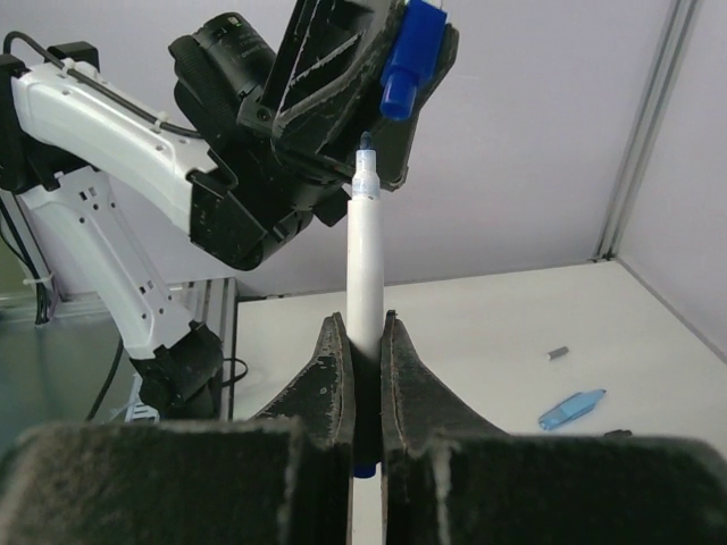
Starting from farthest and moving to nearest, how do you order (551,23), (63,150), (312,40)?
(551,23), (63,150), (312,40)

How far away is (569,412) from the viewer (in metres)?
0.615

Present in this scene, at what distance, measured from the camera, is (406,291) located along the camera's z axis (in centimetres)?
84.4

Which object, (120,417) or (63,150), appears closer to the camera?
(63,150)

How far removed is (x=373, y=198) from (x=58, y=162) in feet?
1.376

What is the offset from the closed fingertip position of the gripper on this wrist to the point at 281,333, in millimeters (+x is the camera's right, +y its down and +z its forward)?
(-129, 77, 611)

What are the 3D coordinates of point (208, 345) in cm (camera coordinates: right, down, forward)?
(-17.4, 8.2, 55.5)

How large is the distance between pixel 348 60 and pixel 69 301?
31.79 inches

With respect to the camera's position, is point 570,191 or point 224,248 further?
point 570,191

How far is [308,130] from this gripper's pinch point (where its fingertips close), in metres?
0.086

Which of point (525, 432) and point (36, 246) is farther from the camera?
point (36, 246)

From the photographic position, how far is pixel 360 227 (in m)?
0.117

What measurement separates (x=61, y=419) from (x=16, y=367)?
14.5 centimetres

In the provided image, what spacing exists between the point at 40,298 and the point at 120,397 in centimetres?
26.3

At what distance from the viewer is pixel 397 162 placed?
19.8 cm

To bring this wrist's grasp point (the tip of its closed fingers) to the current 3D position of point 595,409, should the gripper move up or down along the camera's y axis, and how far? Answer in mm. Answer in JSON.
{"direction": "down", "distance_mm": 162}

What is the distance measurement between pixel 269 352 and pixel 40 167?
15.59 inches

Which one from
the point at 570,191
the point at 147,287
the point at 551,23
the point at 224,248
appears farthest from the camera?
the point at 570,191

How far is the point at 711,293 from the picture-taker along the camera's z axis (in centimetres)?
73.8

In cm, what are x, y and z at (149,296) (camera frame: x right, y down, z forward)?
(-21.7, 2.5, 50.2)

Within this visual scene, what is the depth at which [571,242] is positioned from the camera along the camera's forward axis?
0.957 metres

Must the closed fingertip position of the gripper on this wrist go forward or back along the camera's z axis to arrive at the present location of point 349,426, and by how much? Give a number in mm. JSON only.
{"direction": "back", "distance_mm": 73}

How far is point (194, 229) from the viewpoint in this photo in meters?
0.356

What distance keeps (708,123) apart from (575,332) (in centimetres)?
36.7

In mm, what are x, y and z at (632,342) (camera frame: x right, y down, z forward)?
(410, 106, 733)

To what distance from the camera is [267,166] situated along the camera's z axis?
1.034 ft

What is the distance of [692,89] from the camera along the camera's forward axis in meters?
0.734
